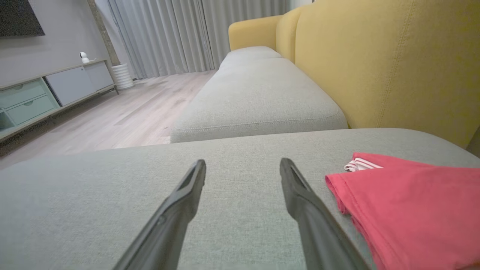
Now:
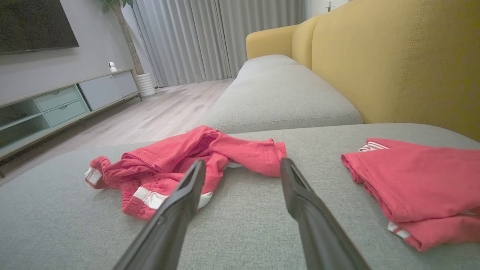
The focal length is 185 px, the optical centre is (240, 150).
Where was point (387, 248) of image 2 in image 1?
out of view
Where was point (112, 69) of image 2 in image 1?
[84, 59]
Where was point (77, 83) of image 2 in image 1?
[43, 76]
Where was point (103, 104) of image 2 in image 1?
[74, 99]
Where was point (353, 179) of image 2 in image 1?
[339, 210]
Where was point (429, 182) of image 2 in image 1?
[428, 219]
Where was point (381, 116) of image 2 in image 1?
[365, 118]
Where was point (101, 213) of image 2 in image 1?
[36, 257]
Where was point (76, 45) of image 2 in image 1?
[42, 33]
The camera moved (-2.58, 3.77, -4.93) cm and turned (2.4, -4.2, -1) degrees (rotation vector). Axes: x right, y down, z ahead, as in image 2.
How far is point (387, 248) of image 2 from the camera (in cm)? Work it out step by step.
In image 1: out of view, so can't triangulate
Depth by eye ≈ 16.8 cm
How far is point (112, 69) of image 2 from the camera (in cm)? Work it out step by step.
In image 1: (84, 59)
Lens distortion: too large to triangulate
Depth by eye ≈ 253.9 cm
